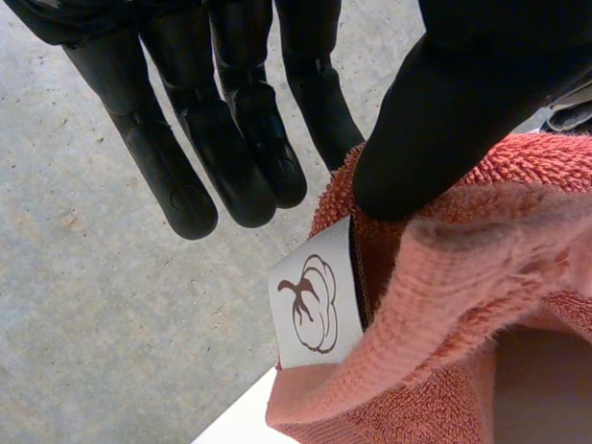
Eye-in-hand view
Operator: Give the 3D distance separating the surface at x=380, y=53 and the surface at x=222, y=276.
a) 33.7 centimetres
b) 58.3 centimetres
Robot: b)
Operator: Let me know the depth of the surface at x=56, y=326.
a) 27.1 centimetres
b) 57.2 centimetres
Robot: b)
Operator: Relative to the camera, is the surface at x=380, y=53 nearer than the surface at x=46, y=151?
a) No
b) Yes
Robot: a)
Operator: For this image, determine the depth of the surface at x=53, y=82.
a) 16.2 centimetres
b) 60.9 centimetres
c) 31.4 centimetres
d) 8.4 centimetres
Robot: b)
